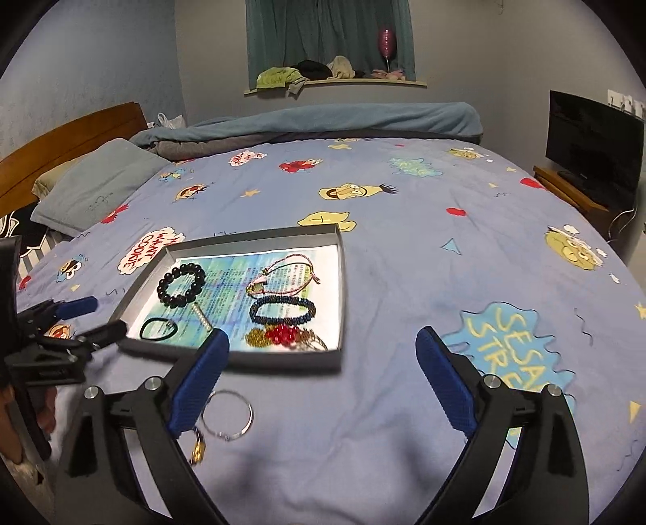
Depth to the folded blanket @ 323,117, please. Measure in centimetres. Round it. Its depth is about 97 cm.
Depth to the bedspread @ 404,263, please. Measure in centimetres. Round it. The depth is 30 cm.
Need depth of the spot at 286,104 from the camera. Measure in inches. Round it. I'd say 73 in.
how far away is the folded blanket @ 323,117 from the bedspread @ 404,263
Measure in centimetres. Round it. Around 94 cm.
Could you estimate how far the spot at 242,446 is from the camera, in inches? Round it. It's roughly 6 in from the lens.
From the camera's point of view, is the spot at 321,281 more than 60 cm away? No.
